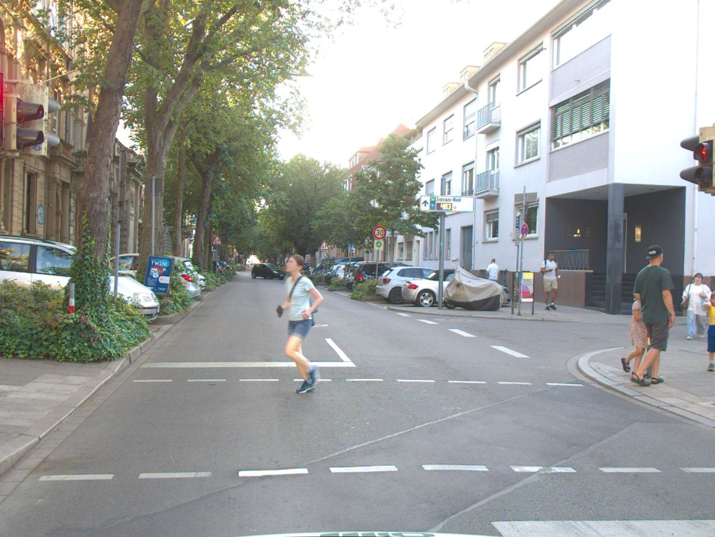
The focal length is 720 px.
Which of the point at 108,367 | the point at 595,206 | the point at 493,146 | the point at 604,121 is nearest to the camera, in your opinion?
the point at 108,367

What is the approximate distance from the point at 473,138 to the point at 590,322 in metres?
20.7

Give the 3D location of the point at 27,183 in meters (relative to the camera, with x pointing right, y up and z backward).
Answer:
(-12.25, 2.99, -26.43)

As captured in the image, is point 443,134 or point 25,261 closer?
point 25,261

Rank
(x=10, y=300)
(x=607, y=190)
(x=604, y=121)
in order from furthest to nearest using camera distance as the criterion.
(x=607, y=190) → (x=604, y=121) → (x=10, y=300)

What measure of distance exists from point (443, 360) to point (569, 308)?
14.4 meters

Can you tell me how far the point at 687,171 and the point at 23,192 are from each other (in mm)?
23708

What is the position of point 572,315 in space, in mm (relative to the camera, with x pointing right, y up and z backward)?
(6485, -1347, -21951)

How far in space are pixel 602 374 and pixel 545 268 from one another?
14.7m

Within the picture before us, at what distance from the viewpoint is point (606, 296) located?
83.4ft

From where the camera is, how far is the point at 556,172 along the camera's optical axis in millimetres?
28185

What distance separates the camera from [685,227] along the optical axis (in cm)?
2380

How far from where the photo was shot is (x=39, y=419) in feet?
21.3

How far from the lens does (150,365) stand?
10.2 m

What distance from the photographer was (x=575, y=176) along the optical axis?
26.3 m

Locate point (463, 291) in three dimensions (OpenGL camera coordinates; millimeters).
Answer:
(3477, -739, -23791)

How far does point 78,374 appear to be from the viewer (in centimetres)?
892

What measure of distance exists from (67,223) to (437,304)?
16652 millimetres

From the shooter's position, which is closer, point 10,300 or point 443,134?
point 10,300

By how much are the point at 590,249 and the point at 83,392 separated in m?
24.6

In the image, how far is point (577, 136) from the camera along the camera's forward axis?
2696cm

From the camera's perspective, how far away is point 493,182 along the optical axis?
35513 mm

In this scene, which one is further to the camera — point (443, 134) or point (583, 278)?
point (443, 134)
